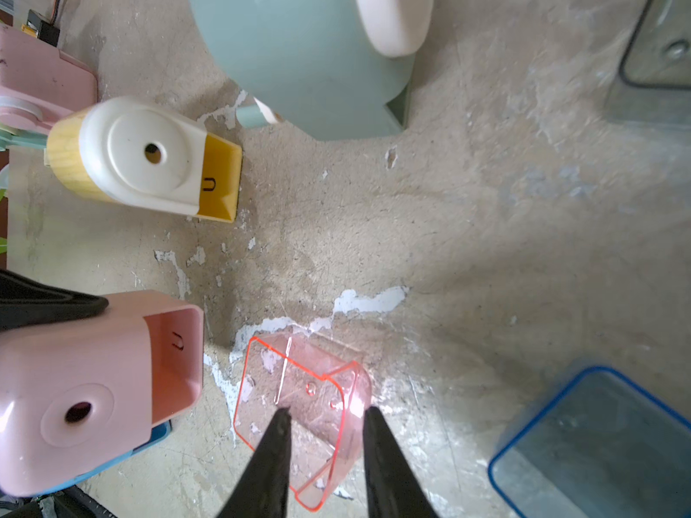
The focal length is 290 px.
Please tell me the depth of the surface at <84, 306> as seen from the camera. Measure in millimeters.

119

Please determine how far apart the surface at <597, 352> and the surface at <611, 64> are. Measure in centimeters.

9.4

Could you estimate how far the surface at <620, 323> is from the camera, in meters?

0.106

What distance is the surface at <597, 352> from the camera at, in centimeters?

10.8

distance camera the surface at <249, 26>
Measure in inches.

3.4

